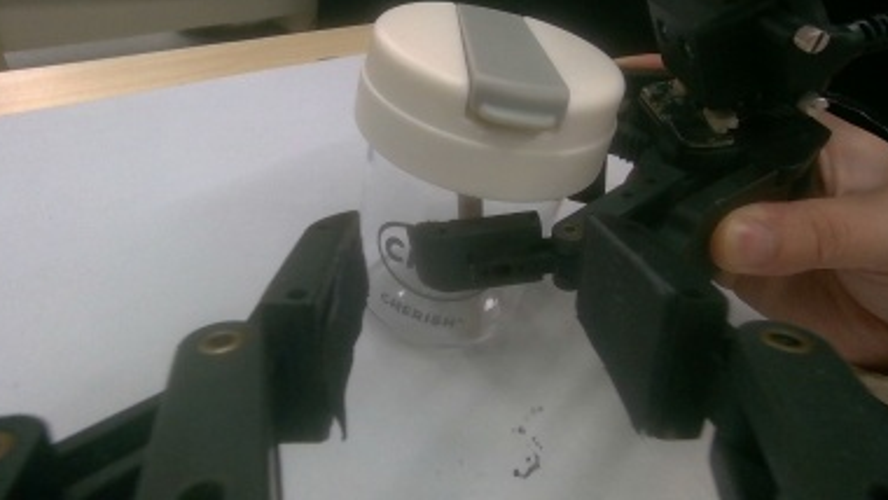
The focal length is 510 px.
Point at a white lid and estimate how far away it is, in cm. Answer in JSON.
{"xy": [517, 150], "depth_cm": 13.5}
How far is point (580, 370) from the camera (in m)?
0.209
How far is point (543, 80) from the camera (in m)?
0.134
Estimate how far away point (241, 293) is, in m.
0.207
